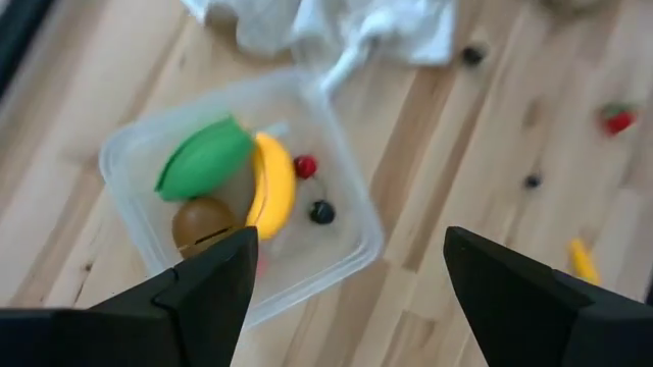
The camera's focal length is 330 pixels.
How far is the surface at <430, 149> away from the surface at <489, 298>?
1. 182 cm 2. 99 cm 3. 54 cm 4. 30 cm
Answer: 4.
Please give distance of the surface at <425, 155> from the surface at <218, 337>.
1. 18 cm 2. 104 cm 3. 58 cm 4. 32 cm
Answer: 4.
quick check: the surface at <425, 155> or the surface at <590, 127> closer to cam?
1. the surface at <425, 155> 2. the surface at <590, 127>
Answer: 1.
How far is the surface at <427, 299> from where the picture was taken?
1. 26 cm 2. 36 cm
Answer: 2.
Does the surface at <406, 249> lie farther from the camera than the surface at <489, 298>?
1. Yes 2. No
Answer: 1.
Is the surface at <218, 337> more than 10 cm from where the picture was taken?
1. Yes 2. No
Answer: 2.
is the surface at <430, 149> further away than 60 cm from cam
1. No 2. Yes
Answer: 1.
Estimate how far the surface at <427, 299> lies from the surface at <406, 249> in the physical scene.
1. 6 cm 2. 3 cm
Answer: 1.
